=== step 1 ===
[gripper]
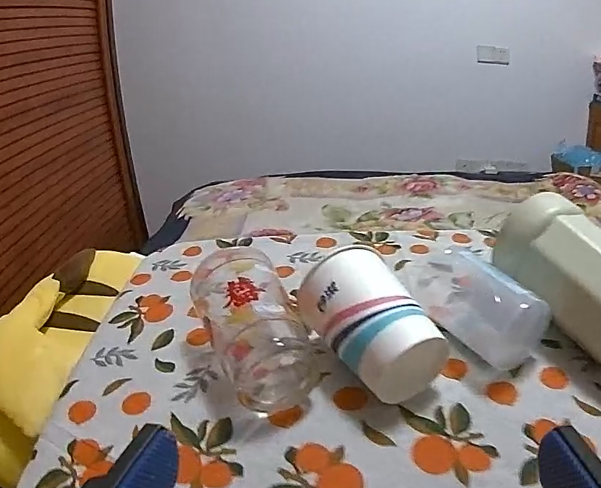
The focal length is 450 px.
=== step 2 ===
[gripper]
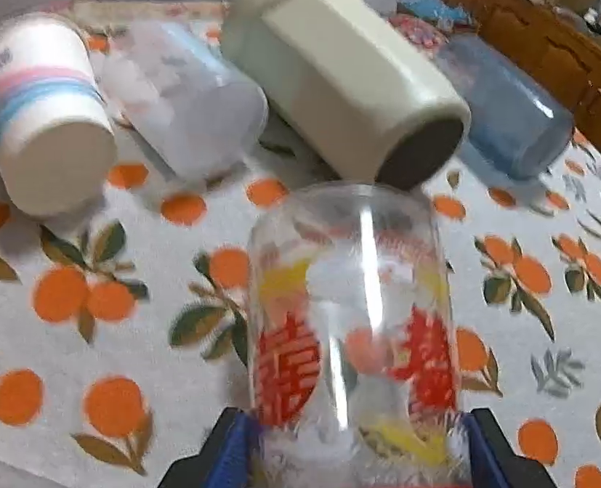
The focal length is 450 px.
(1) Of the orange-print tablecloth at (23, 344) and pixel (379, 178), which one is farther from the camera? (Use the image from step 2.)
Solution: Pixel (379, 178)
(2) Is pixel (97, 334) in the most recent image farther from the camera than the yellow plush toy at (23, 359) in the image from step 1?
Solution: Nope
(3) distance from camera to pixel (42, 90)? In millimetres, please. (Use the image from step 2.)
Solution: Around 154 millimetres
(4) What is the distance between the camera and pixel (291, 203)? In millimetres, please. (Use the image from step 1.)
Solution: Around 1279 millimetres
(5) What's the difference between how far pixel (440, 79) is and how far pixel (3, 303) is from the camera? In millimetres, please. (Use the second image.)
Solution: Around 46 millimetres
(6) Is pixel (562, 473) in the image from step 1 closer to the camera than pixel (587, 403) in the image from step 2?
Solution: Yep
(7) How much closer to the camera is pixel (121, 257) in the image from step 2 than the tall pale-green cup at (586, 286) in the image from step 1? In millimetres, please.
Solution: 72 millimetres
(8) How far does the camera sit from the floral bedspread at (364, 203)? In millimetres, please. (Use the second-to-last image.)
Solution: Around 1282 millimetres
